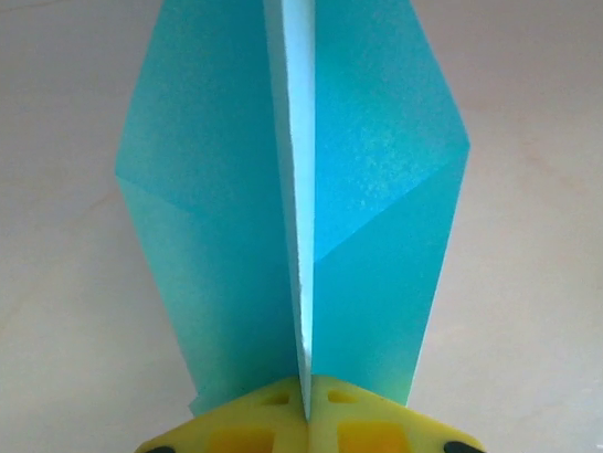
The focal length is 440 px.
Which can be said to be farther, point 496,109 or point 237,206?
point 496,109

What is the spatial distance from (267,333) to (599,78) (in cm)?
14.2

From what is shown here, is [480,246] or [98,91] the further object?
[480,246]

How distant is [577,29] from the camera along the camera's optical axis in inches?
5.59

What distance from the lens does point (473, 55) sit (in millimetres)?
133

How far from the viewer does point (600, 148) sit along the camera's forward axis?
14.9 centimetres

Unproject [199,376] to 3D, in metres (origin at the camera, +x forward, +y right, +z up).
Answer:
(0.101, -0.024, -0.035)

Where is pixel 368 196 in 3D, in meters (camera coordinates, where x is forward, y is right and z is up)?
(0.077, 0.012, 0.005)

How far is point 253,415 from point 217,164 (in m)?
0.044

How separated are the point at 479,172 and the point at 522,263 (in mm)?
35

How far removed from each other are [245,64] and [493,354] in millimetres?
124

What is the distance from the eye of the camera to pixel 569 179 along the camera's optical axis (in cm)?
14.7

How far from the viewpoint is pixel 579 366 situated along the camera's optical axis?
155 mm

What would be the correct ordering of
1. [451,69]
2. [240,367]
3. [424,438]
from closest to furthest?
[424,438]
[240,367]
[451,69]

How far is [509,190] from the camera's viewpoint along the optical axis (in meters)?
0.141

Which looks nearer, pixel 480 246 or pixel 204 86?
pixel 204 86

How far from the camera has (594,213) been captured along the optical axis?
15.1 centimetres

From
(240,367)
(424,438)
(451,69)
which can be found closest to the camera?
(424,438)

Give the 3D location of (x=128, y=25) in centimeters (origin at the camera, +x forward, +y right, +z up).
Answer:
(10.8, -4.3, 5.0)

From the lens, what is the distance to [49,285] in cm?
10.9

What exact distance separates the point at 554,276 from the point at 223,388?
0.388 ft

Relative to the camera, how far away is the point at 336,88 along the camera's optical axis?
0.257 ft

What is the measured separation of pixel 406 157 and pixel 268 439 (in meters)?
0.054
